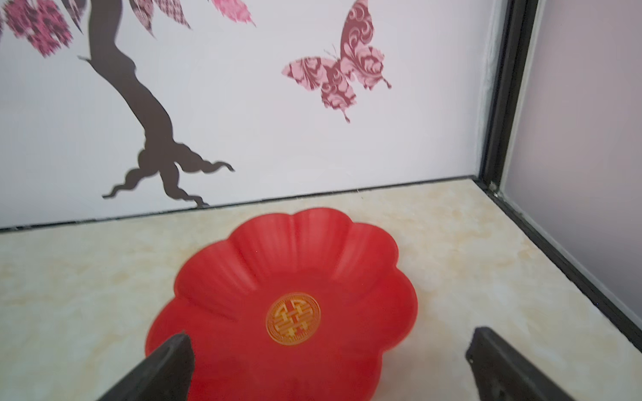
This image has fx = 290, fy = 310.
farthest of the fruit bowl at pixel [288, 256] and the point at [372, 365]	The fruit bowl at pixel [288, 256].
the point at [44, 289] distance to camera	41.7 cm.
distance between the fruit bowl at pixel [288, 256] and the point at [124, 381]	31.5 cm.
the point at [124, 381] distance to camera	7.8 cm.
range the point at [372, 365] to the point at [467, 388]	9.1 cm.
